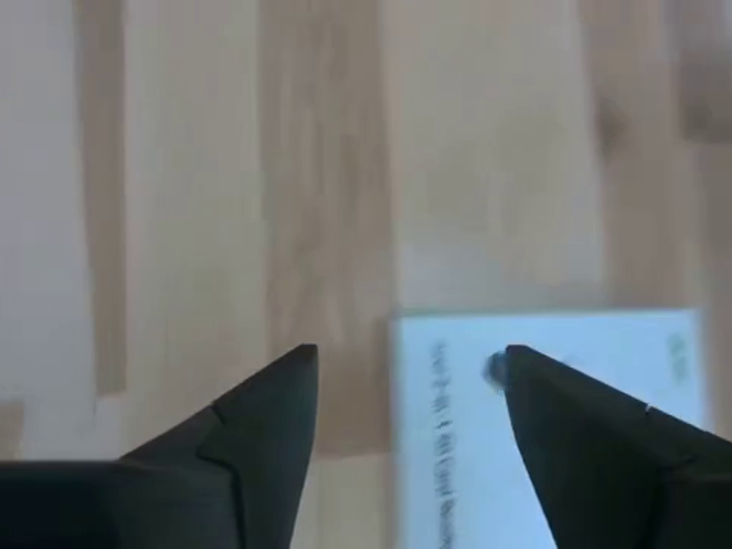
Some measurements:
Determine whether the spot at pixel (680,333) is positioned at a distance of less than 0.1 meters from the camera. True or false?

False.

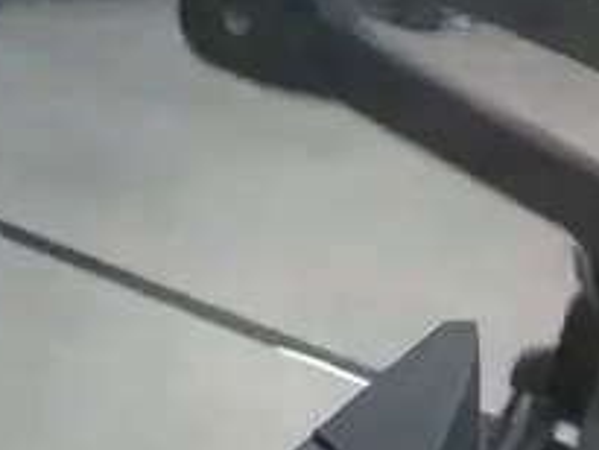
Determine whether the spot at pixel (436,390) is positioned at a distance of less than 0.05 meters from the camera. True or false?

False.

